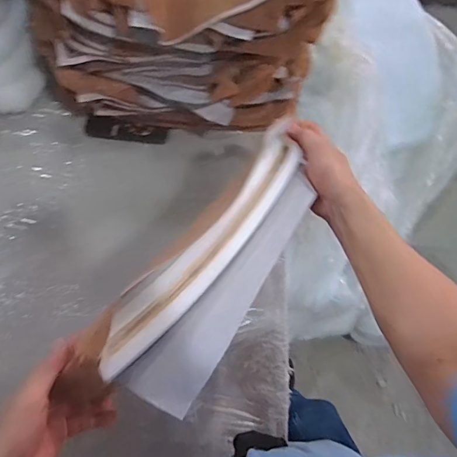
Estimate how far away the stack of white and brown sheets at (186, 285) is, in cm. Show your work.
Edges: (286, 119), (97, 400)
Physical span ≈ 39.7 cm
Span in the image = √((286 - 97)² + (400 - 119)²) = 339 px
Focal length ≈ 410 px
Depth = focal length · physical span / span in the image = 410 · 39.7 / 339 = 48.0 cm
